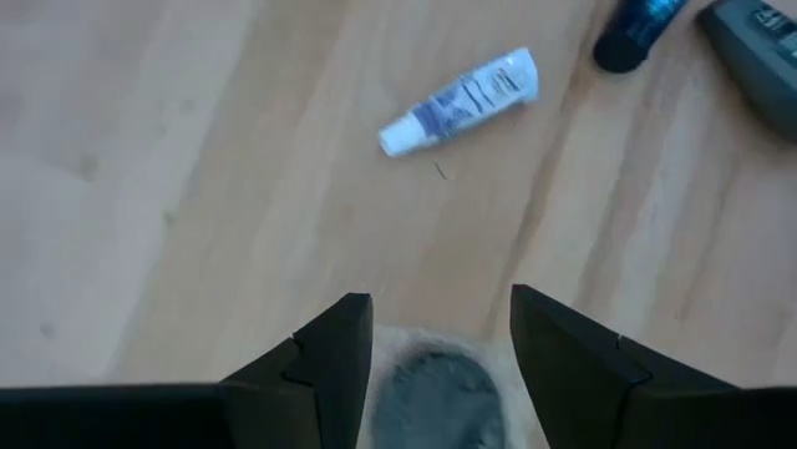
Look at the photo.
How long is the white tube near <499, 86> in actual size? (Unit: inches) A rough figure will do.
The real-world length of the white tube near <499, 86> comes to approximately 4 in.
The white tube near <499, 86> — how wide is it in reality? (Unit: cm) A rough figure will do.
The true width of the white tube near <499, 86> is 3 cm.
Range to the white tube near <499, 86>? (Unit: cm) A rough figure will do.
The estimated depth of the white tube near <499, 86> from the camera is 22 cm.
